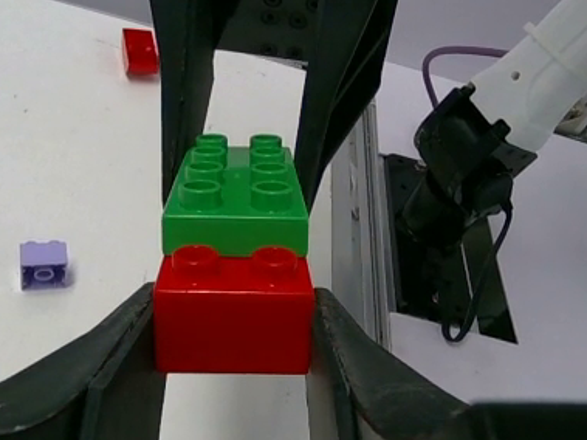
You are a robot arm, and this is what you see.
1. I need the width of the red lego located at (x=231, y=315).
About 0.03 metres.
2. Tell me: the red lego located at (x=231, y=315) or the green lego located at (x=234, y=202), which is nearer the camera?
The red lego.
